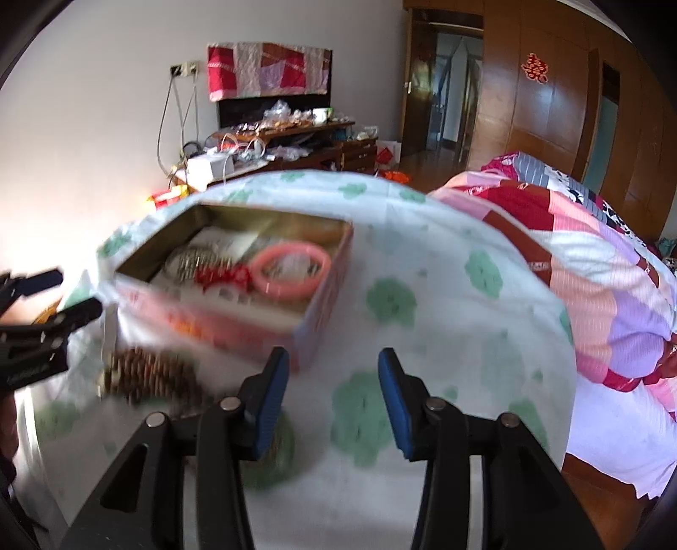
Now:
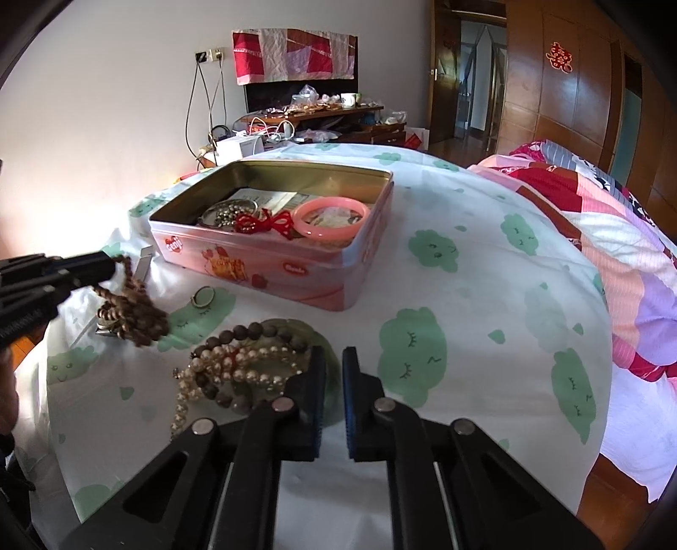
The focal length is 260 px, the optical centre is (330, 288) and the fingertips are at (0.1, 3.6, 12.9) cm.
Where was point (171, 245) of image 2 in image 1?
[135, 301]
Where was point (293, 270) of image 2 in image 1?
[251, 336]
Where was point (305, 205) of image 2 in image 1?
[265, 252]
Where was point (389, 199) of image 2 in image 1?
[348, 248]
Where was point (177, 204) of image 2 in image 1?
[141, 254]
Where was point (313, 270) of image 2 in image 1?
[270, 336]
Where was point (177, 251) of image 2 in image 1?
[142, 308]
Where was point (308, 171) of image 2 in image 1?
[268, 214]
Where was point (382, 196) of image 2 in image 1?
[341, 248]
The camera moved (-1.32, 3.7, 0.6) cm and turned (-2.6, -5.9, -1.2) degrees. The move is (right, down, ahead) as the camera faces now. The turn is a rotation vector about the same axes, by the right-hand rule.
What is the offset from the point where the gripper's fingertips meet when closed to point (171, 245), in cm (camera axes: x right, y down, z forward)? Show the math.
Same point in image 1: (135, 301)
Lens distortion: too large to triangulate
Depth ≈ 19.6 cm
Right of the camera ≈ -14.1 cm
Down from the camera ≈ -3.8 cm
Offset = (right, down, depth) − fingertips = (-14.1, -3.8, 19.6) − (0.1, 3.6, 12.9) = (-14.2, -7.4, 6.7) cm
Would the fingertips close on that exact spot? no
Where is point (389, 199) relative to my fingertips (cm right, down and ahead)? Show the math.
Same point in image 1: (348, 248)
Lens distortion: too large to triangulate
Depth ≈ 22.3 cm
Right of the camera ≈ 5.4 cm
Down from the camera ≈ -8.1 cm
Offset = (right, down, depth) − fingertips = (5.4, -8.1, 22.3) − (0.1, 3.6, 12.9) = (5.3, -11.7, 9.4) cm
Would the fingertips close on that exact spot? no
